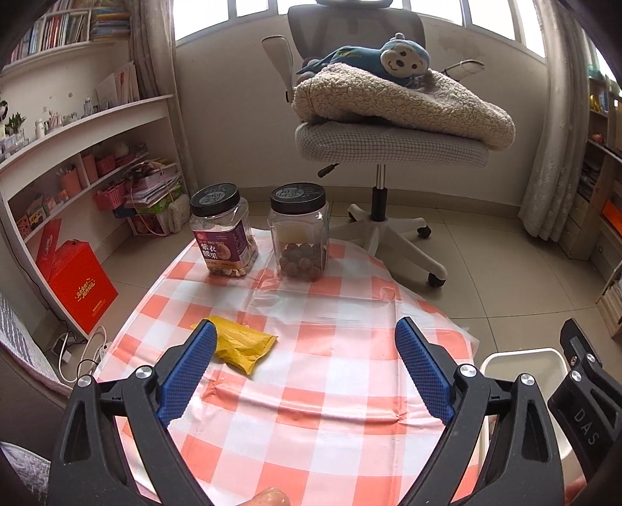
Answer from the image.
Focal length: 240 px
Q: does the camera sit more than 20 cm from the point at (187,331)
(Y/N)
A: Y
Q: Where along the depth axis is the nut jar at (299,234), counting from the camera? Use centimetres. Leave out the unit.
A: 39.0
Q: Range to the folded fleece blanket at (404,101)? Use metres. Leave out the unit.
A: 0.362
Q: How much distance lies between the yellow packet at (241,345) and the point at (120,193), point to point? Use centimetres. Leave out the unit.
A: 122.0
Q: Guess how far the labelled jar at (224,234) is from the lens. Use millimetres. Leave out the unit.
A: 400
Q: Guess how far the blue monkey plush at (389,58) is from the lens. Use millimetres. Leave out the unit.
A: 357
